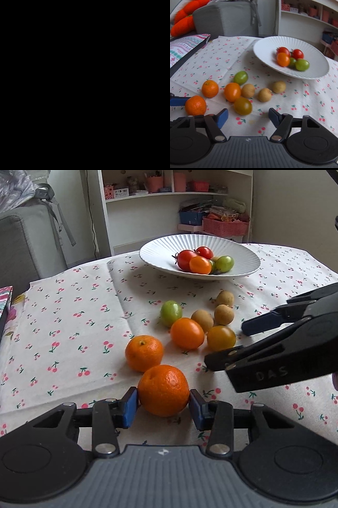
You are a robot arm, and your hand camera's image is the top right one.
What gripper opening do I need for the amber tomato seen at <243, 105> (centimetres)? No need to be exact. Looks like 3 cm.
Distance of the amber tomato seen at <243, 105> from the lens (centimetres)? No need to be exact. About 15 cm.
